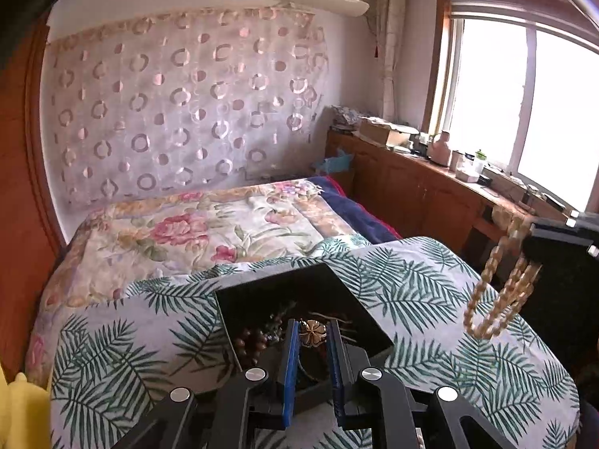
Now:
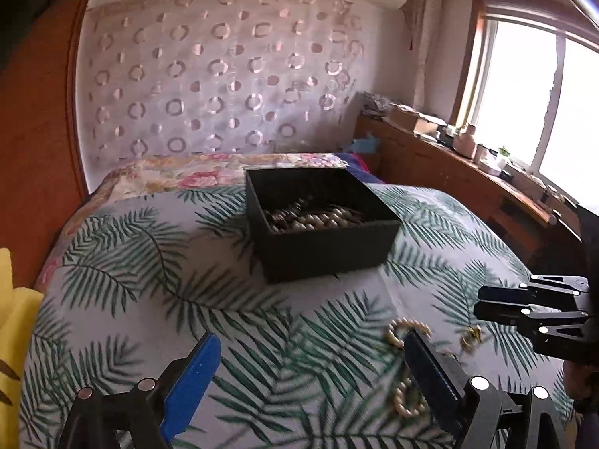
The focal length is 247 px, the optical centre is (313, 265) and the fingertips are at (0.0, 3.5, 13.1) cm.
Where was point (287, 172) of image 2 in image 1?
[262, 281]
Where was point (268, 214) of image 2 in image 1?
[247, 343]
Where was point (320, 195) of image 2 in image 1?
[302, 300]
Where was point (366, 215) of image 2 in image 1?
[354, 324]
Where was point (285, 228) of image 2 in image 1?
[267, 366]
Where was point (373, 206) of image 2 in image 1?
[361, 318]
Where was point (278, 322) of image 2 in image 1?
out of view
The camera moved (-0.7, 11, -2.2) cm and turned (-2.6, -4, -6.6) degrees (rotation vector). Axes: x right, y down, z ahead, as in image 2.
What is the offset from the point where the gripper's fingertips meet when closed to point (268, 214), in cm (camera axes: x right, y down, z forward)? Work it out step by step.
Match in image 1: (247, 343)
Lens distortion: small
Corrected for the turn = (247, 343) rotated by (2.6, 4, 6.6) degrees = (258, 323)
Disparity in y = 323 − 214 = 109 px
Pixels from centre = 323 − 265 = 58 px
Depth = (focal length × move down − pixels from centre × move ahead) / disparity = (247 × 11 − 58 × (-2.2)) / 109 = (2717 − (-127.6)) / 109 = 2844.6 / 109 = 26.1 cm
Right of the camera ≈ -4.9 cm
Down from the camera ≈ -5.5 cm
From the fingertips = (right, down, depth) − fingertips = (-4.9, -5.5, 26.1) − (0.0, 3.5, 13.1) = (-4.9, -9.0, 13.0) cm
Is that point where the fingertips would close? no
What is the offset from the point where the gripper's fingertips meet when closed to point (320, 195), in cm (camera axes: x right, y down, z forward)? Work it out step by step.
Match in image 1: (302, 300)
Lens distortion: small
Corrected for the turn = (302, 300) rotated by (2.6, 4, 6.6) degrees = (316, 288)
Disparity in y = 288 − 195 = 93 px
Pixels from centre = 288 − 265 = 23 px
Depth = (focal length × move down − pixels from centre × move ahead) / disparity = (247 × 11 − 23 × (-2.2)) / 93 = (2717 − (-50.6)) / 93 = 2767.6 / 93 = 29.8 cm
Right of the camera ≈ 0.8 cm
Down from the camera ≈ -8.6 cm
From the fingertips = (right, down, depth) − fingertips = (0.8, -8.6, 29.8) − (0.0, 3.5, 13.1) = (0.8, -12.1, 16.7) cm
Is that point where the fingertips would close? no
